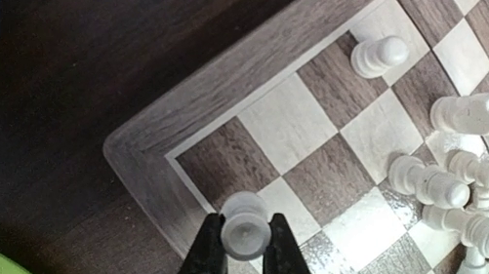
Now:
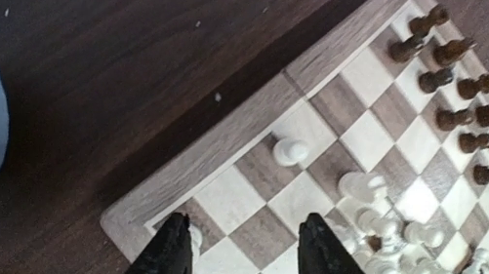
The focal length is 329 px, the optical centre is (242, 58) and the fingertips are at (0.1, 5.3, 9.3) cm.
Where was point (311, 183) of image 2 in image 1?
[398, 107]
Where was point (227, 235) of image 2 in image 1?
[282, 175]
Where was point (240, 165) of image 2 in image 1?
[305, 74]
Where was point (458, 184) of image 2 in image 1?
out of view
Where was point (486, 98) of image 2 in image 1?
out of view
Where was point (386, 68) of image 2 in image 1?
out of view
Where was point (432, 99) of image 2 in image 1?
out of view
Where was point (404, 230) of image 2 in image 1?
out of view
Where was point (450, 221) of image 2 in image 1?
out of view
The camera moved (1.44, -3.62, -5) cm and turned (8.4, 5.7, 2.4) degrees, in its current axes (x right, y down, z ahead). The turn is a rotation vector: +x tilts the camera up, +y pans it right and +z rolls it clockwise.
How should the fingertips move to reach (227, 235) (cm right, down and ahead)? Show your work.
In image 1: (282, 175)
Lens distortion: too large to triangulate
Depth ~ 16.8 cm
Right of the camera ~ -0.8 cm
Down from the camera ~ 10.0 cm
Offset = (right, down, depth) - fingertips = (-0.8, 10.0, 16.8) - (0.1, 5.3, 9.3) = (-0.9, 4.7, 7.5) cm
If I closed now, would that point be between the fingertips? no
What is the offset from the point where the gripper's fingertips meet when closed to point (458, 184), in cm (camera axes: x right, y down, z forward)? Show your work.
In image 1: out of view, so can't triangulate
Depth ~ 19.3 cm
Right of the camera ~ 15.8 cm
Down from the camera ~ 9.2 cm
Offset = (right, down, depth) - fingertips = (15.8, 9.2, 19.3) - (0.1, 5.3, 9.3) = (15.7, 3.9, 10.0) cm
If I closed now, would that point be between the fingertips? no
